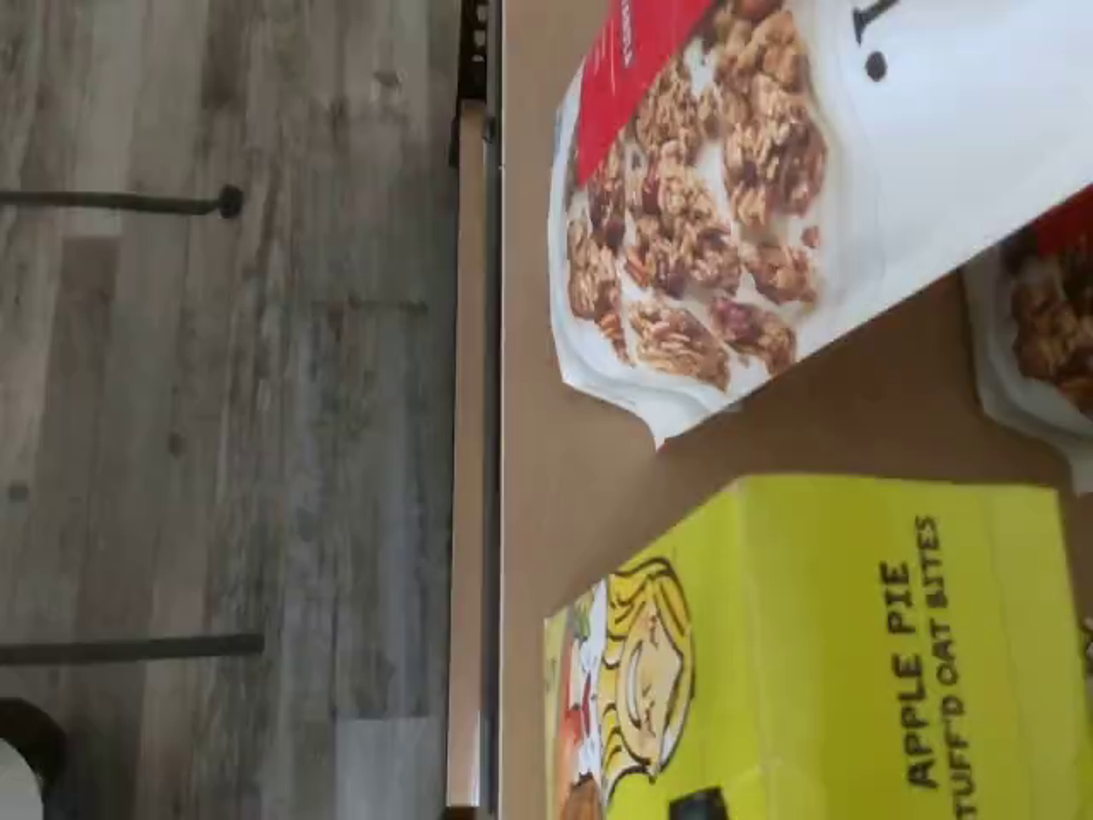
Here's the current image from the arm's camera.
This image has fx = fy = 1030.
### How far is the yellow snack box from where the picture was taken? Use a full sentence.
Seen from the camera, the yellow snack box lies at a depth of 13.3 centimetres.

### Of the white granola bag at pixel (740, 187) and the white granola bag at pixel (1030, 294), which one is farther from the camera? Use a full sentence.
Ranking the white granola bag at pixel (1030, 294) and the white granola bag at pixel (740, 187) by depth, the farther comes out as the white granola bag at pixel (1030, 294).

